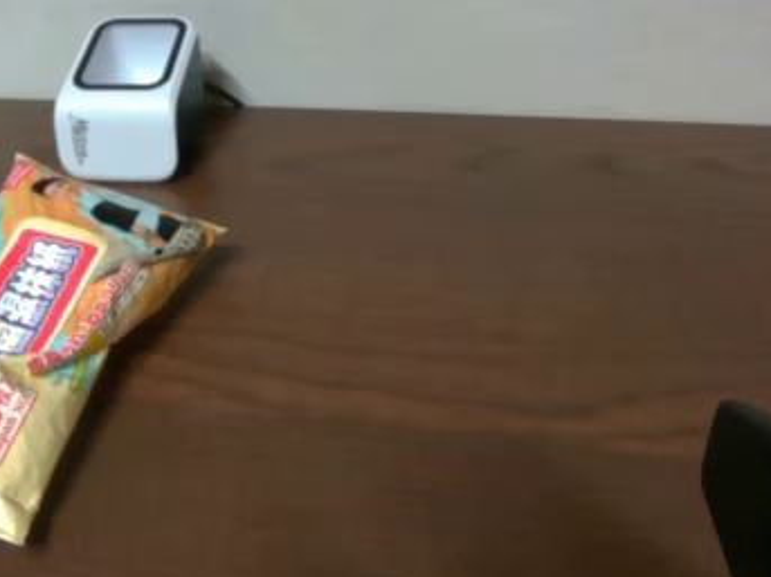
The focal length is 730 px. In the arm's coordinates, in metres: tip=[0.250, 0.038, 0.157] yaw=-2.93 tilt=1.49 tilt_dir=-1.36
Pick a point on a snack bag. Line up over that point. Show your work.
Snack bag: pixel (77, 261)
Going straight down, the gripper lands: below the image
Offset right in the image: about -0.118 m
Offset up in the image: about 0.223 m
Image right, in the arm's axes = (cos(yaw), sin(yaw)) = (cos(-2.93), sin(-2.93)) = (-0.978, -0.210)
Image up, in the arm's axes = (-sin(yaw), cos(yaw)) = (0.210, -0.978)
Move = offset right * image right + offset up * image up = -0.118 * (-0.978, -0.210) + 0.223 * (0.210, -0.978) = (0.162, -0.193) m
Goal = tip + move = (0.250, 0.038) + (0.162, -0.193) = (0.412, -0.155) m
Length of the move = sqrt(0.162^2 + (-0.193)^2) = 0.252 m
Lined up before the move (within 0.02 m)? 0.252 >= 0.02, so no
